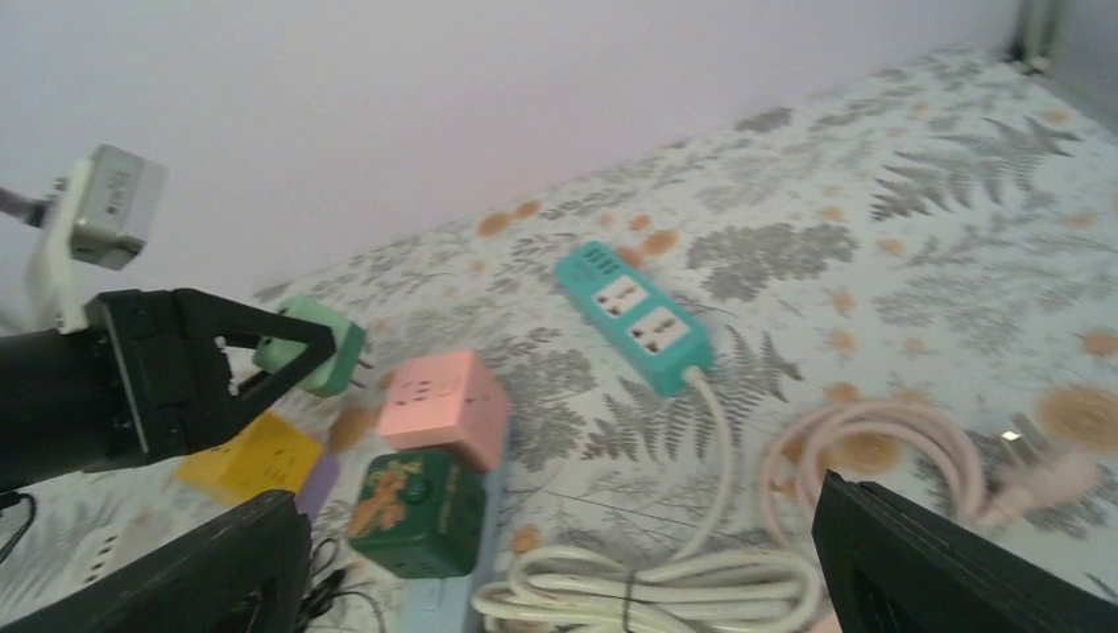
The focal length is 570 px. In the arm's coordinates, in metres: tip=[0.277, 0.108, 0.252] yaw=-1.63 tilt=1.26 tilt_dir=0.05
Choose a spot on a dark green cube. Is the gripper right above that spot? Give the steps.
Dark green cube: pixel (419, 495)
Going straight down, the gripper lands: below the picture
Offset right in the picture ≈ -0.143 m
Offset up in the picture ≈ 0.108 m
Picture right, in the arm's axes = (cos(yaw), sin(yaw)) = (cos(-1.63), sin(-1.63)) = (-0.059, -0.998)
Picture up, in the arm's axes = (-sin(yaw), cos(yaw)) = (0.998, -0.059)
Move = offset right · picture right + offset up · picture up = -0.143 · (-0.059, -0.998) + 0.108 · (0.998, -0.059) = (0.116, 0.136) m
New position = tip + move = (0.277, 0.108) + (0.116, 0.136) = (0.393, 0.244) m
Distance to move = √(0.116² + 0.136²) = 0.179 m
Lined up (within 0.02 m)? 0.179 ≥ 0.02, so no
